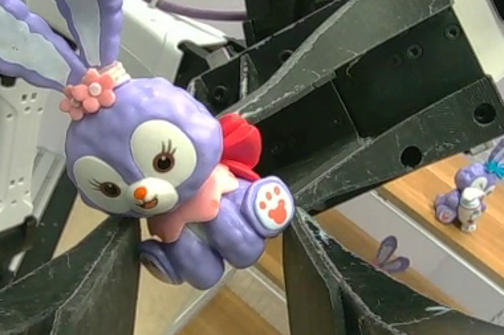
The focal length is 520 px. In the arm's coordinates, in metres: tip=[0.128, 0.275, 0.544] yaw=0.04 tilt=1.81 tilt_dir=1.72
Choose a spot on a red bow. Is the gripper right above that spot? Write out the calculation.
Red bow: pixel (240, 138)
Spot straight below the gripper: (212, 216)
Error right in the picture ≈ -0.005 m, ignoring height (the point only appears right of the landing spot because of the viewpoint)
Error up in the picture ≈ -0.004 m
Picture right, in the arm's axes = (cos(yaw), sin(yaw)) = (cos(0.04), sin(0.04)) = (0.999, 0.040)
Picture up, in the arm's axes = (-sin(yaw), cos(yaw)) = (-0.040, 0.999)
Move = error right · picture right + error up · picture up = -0.005 · (0.999, 0.040) + (-0.004) · (-0.040, 0.999) = (-0.005, -0.004) m
Goal = tip + move = (0.128, 0.275) + (-0.005, -0.004) = (0.123, 0.271) m
Length of the move = √((-0.005)² + (-0.004)²) = 0.006 m
Lined up (within 0.02 m)? 0.006 < 0.02, so yes
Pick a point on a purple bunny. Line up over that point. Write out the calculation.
Purple bunny: pixel (476, 179)
Spot straight below the gripper: (212, 216)
Error right in the picture ≈ 0.265 m
Error up in the picture ≈ 0.231 m
Picture right, in the arm's axes = (cos(yaw), sin(yaw)) = (cos(0.04), sin(0.04)) = (0.999, 0.040)
Picture up, in the arm's axes = (-sin(yaw), cos(yaw)) = (-0.040, 0.999)
Move = error right · picture right + error up · picture up = 0.265 · (0.999, 0.040) + 0.231 · (-0.040, 0.999) = (0.255, 0.241) m
Goal = tip + move = (0.128, 0.275) + (0.255, 0.241) = (0.383, 0.516) m
Length of the move = √(0.255² + 0.241²) = 0.351 m
Lined up before moving (within 0.02 m)? 0.351 ≥ 0.02, so no
